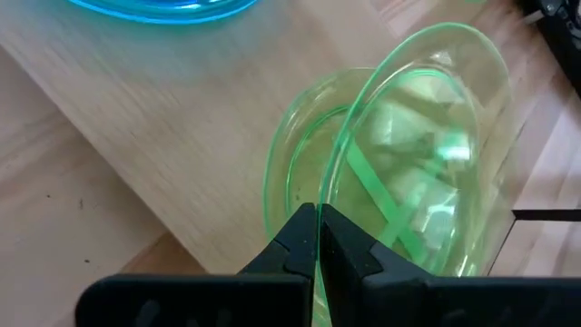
- Tell me which of the lime-green plate @ x=427, y=136 and the surface at x=83, y=134 sits nearer to the lens.
- the surface at x=83, y=134
- Roughly how far is the surface at x=29, y=239 from the lime-green plate @ x=427, y=136 in the actual scene?
- 22.4 cm
- Looking at this photo, what's the depth of the surface at x=161, y=135?
- 13.8 cm
- The surface at x=315, y=55: less than 7.4 cm from camera?
- no
- If I'm looking through this camera, how far away is the surface at x=531, y=65?
- 38.0 cm
- Report the point-to-point distance between the surface at x=315, y=55 and the surface at x=161, y=135.
- 10.3 cm
- What is the distance between the camera and the surface at x=49, y=287?
- 14.6 cm
- Report the depth value at the surface at x=107, y=64.
- 13.3 cm
